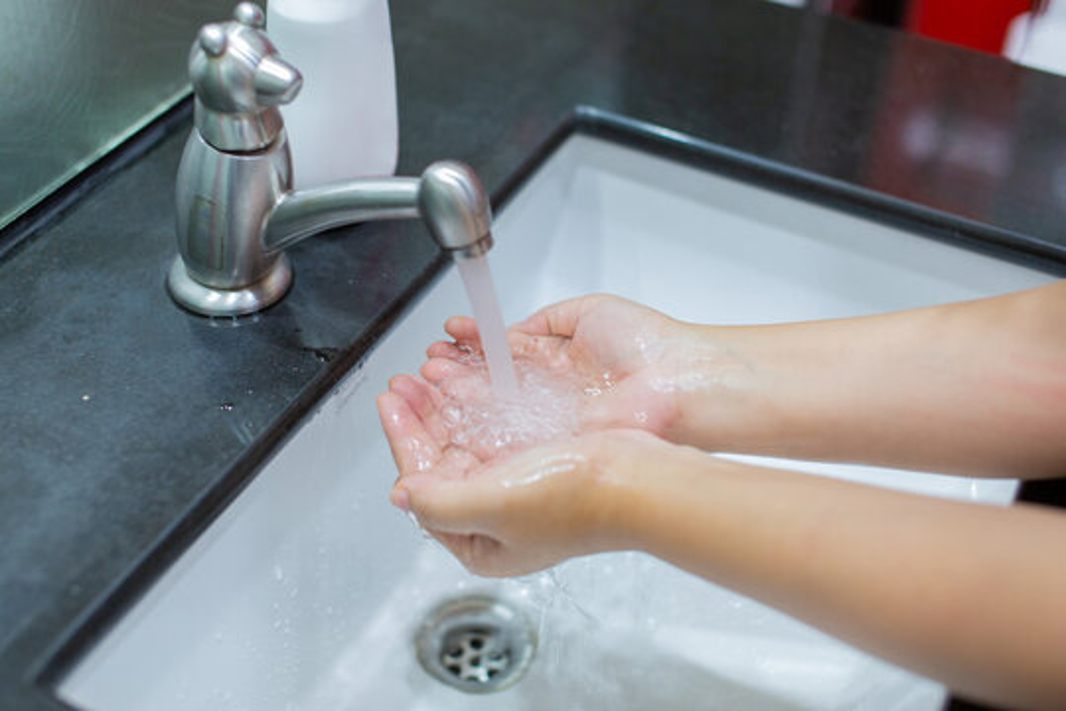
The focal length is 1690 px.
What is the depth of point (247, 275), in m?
0.855
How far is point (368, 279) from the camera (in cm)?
89.7
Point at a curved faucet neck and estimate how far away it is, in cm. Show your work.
Position in the image: (338, 208)
Edges: (263, 228), (417, 188)
Size in pixels = √((417 − 263)² + (228 − 188)²) = 159 px
Real size ≈ 7.5 cm
Depth = focal length × real size ÷ size in pixels = 1690 × 7.5 ÷ 159 = 79.7 cm
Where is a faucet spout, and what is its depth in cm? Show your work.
Position in the image: (391, 200)
Edges: (267, 216), (488, 204)
Size in pixels = √((488 − 267)² + (216 − 204)²) = 221 px
Real size ≈ 10.0 cm
Depth = focal length × real size ÷ size in pixels = 1690 × 10.0 ÷ 221 = 76.5 cm
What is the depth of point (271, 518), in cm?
82.6
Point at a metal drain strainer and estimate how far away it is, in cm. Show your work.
Position in the image: (476, 644)
Edges: (415, 640), (535, 646)
Size in pixels = √((535 − 415)² + (646 − 640)²) = 120 px
Real size ≈ 6.6 cm
Depth = focal length × real size ÷ size in pixels = 1690 × 6.6 ÷ 120 = 93.0 cm
